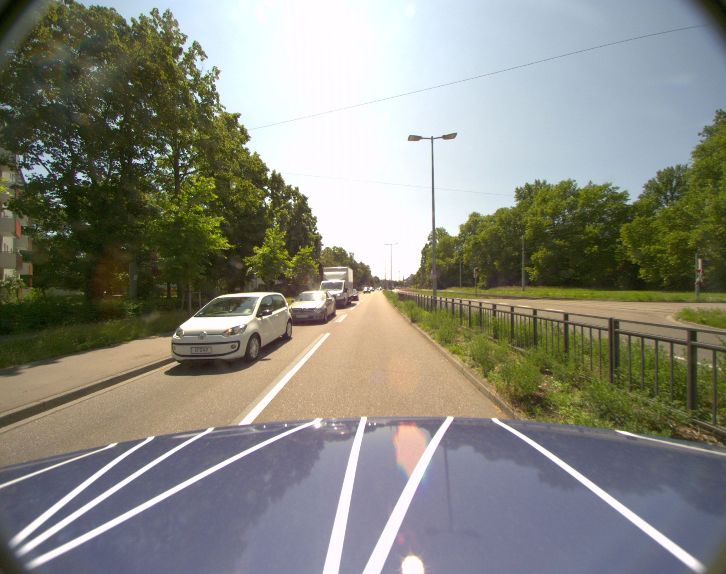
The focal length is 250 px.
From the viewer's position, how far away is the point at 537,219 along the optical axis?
5409 cm

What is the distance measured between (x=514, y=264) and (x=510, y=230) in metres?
10.0

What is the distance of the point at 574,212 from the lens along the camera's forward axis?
57706 mm

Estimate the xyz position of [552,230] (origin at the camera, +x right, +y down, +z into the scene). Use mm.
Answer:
(43375, -13684, 58869)

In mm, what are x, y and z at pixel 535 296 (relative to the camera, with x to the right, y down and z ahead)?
(21047, 760, 31360)

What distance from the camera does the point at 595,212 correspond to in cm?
4969

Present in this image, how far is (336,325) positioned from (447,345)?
236 inches

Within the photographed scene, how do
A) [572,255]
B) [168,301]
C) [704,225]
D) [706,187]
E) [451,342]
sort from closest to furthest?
[451,342]
[168,301]
[704,225]
[706,187]
[572,255]

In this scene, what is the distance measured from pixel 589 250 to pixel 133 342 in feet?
206

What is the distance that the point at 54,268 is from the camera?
137ft

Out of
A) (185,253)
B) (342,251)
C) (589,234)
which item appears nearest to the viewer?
(185,253)

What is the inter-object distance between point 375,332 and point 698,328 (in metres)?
11.4

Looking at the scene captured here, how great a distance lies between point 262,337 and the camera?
234 inches

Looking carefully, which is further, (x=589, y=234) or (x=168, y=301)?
(x=589, y=234)

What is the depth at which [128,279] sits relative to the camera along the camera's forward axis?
15157 millimetres

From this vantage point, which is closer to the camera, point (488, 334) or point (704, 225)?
point (488, 334)

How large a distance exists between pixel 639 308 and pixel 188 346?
74.9 feet

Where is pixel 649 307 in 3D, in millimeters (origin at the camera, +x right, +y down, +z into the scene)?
(17933, 1120, 16059)

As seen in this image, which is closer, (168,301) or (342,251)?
(168,301)

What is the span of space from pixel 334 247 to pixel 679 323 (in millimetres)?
59336

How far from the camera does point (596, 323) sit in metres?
10.9

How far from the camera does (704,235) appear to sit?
28422 mm

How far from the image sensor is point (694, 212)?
34.5 metres
